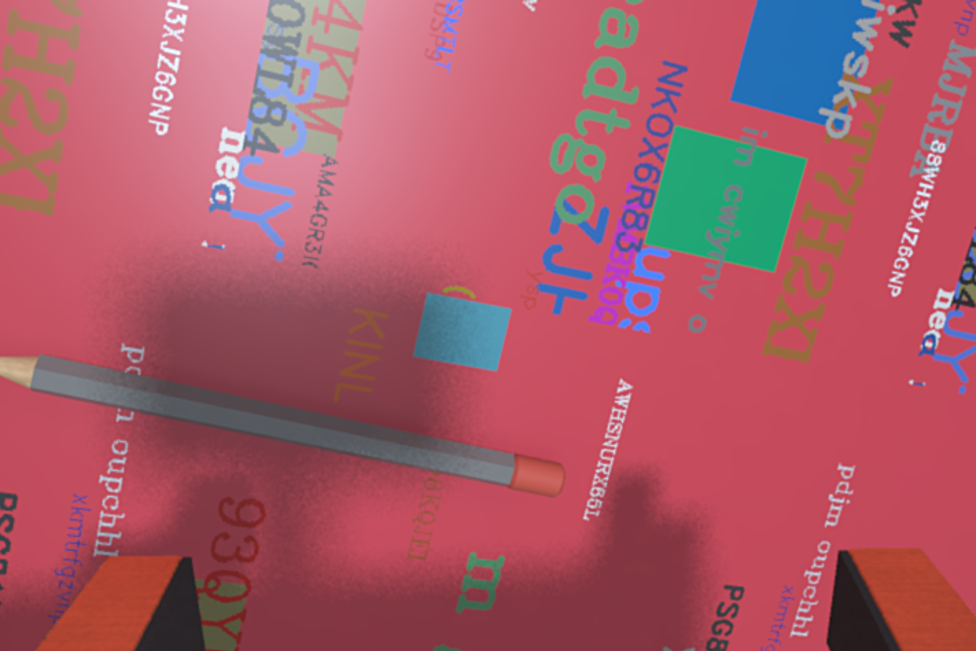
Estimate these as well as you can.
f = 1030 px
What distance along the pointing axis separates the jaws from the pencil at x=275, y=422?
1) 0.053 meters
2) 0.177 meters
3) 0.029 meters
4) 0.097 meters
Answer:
4
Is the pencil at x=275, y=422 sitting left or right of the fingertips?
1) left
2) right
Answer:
1
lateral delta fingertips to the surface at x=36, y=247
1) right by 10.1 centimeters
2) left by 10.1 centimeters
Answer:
2
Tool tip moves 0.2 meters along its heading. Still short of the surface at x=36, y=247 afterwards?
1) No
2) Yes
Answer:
1
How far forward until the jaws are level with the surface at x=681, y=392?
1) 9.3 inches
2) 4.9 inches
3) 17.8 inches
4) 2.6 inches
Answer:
2
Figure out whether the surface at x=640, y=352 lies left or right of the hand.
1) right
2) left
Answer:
1
